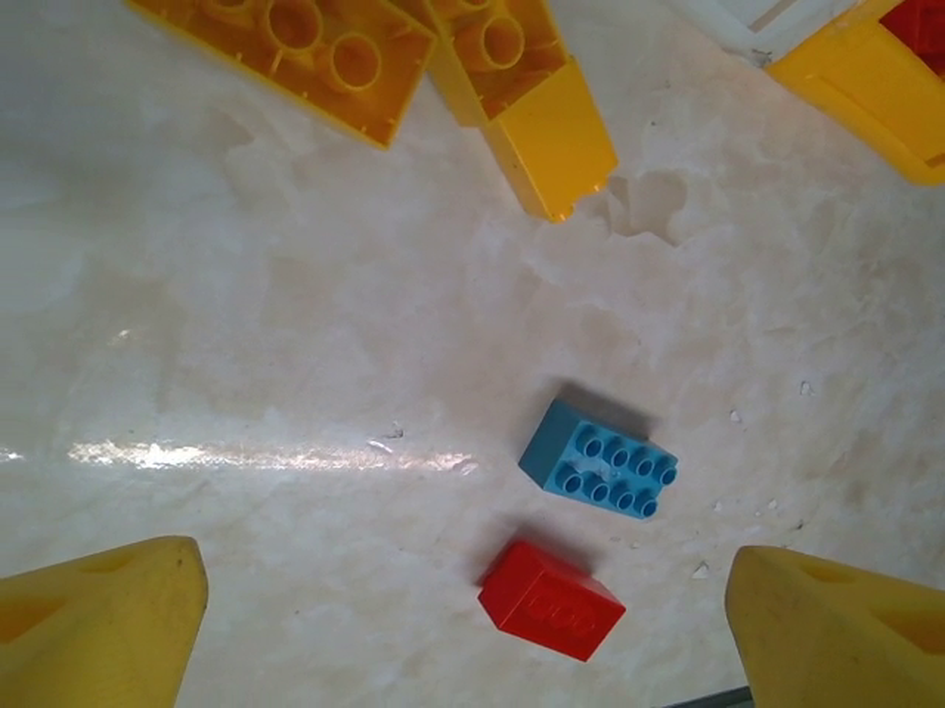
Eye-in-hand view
To place the red lego @ (536, 596) at the blue brick @ (579, 457), would a person move it down or up in the picture?
=> Up
To open up space between the gripper and the blue brick @ (579, 457), which way should the gripper move sideways?
=> Left
In the photo, does the red lego @ (536, 596) sit to the right or to the left of the fingertips?
=> Right
